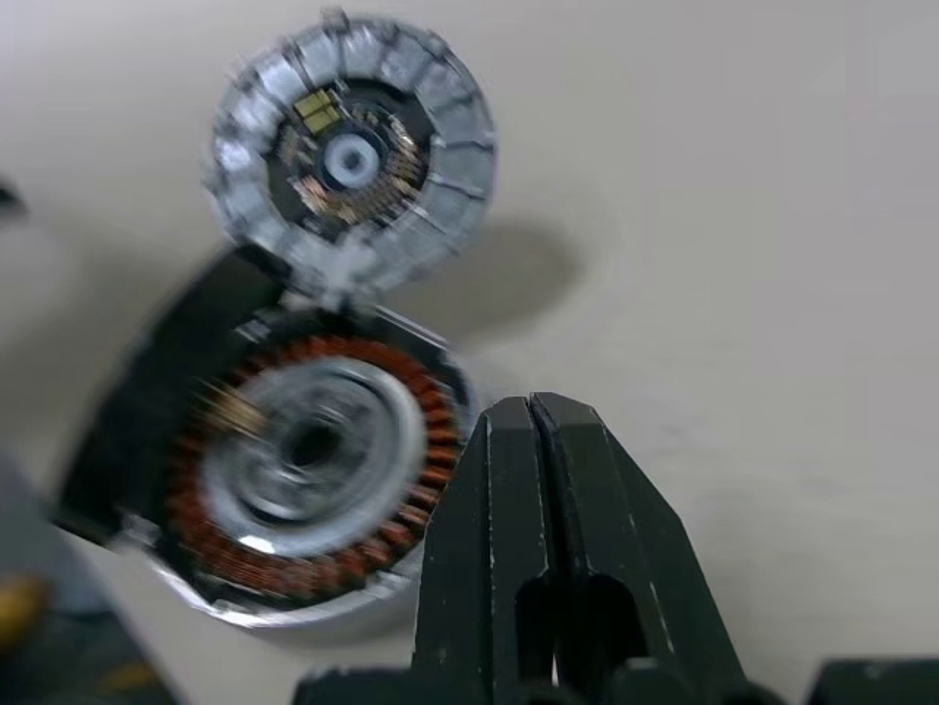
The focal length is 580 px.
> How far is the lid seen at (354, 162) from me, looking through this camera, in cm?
The lid seen at (354, 162) sits about 18.0 cm away.
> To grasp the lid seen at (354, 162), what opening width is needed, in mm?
Maybe 89 mm.
